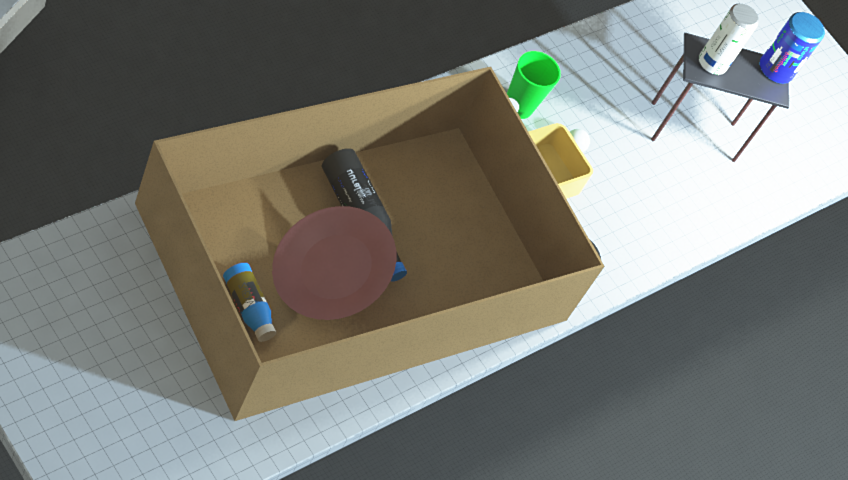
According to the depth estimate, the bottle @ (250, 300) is 285cm from the camera.
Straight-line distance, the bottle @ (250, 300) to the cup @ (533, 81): 72cm.
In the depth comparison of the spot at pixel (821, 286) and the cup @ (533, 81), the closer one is the cup @ (533, 81).
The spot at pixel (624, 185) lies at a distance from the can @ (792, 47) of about 37cm.
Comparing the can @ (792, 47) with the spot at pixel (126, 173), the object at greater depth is the spot at pixel (126, 173).
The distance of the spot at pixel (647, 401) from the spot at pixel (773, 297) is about 44cm.
